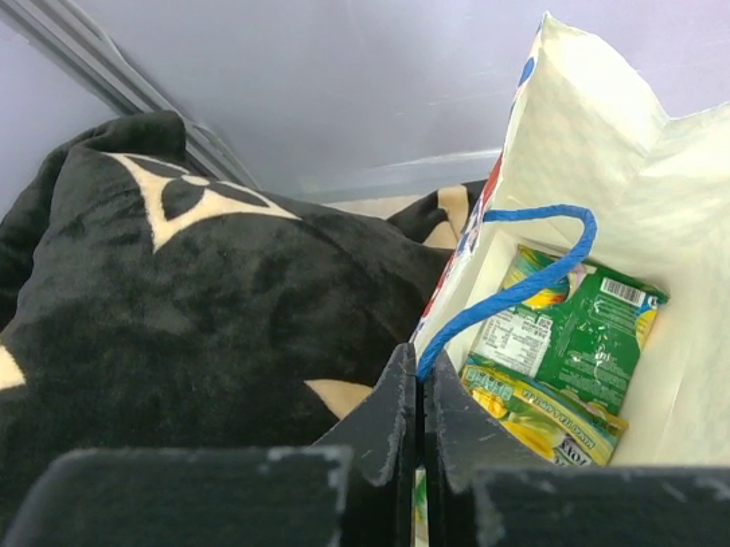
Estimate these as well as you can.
Under 0.2 m from my fingertips to the green packet near <573, 339>? (yes/no) -> no
What is the projected distance from the fingertips to the bag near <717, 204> along the approach direction? Roughly is fine. -> About 0.15 m.
How far do the fingertips need to slide left or right to match up with the bag? Roughly is fine. -> 0.17 m right.
